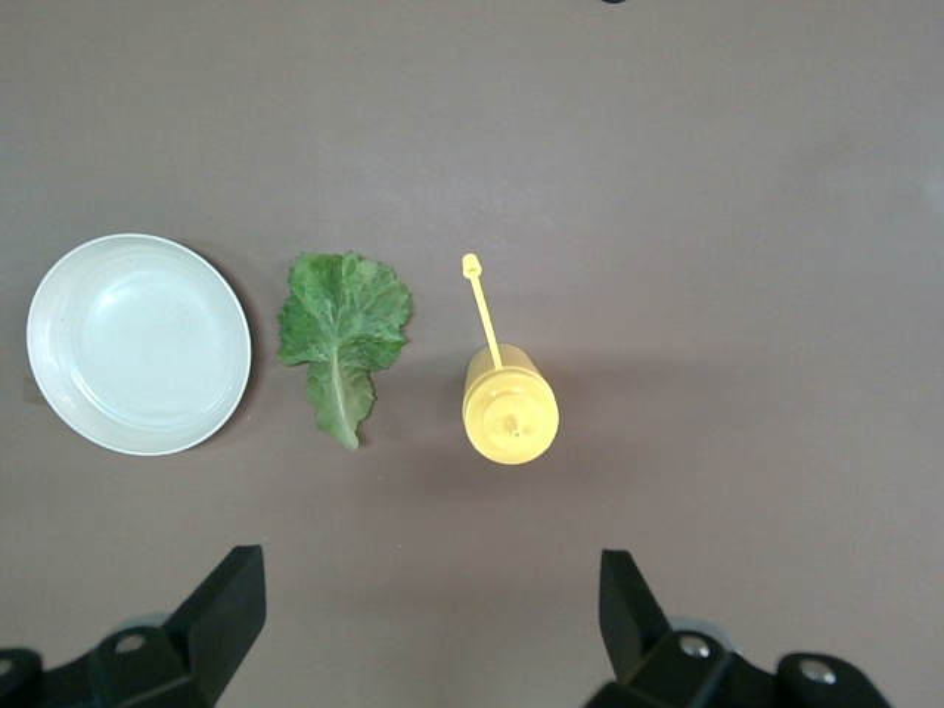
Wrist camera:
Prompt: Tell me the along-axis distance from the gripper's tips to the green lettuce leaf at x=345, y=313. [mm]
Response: 353

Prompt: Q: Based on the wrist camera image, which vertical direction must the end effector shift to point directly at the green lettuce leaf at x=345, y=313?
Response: up

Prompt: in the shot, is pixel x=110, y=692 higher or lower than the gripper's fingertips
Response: lower

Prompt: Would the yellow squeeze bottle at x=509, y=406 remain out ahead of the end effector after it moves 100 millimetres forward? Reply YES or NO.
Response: YES

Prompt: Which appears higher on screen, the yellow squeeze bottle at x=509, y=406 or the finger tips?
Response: the yellow squeeze bottle at x=509, y=406

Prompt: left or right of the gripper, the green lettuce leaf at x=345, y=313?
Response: left

